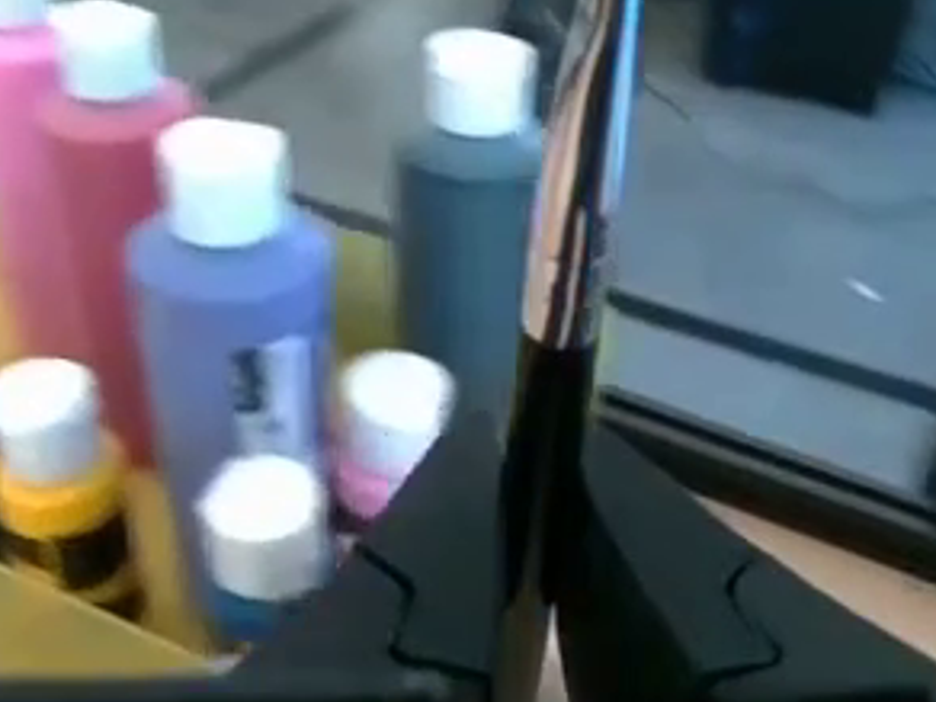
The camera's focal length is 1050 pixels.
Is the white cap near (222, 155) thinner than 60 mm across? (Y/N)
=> Y
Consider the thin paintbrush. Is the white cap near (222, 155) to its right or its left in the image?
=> left
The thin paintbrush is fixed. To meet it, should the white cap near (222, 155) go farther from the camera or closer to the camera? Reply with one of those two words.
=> closer
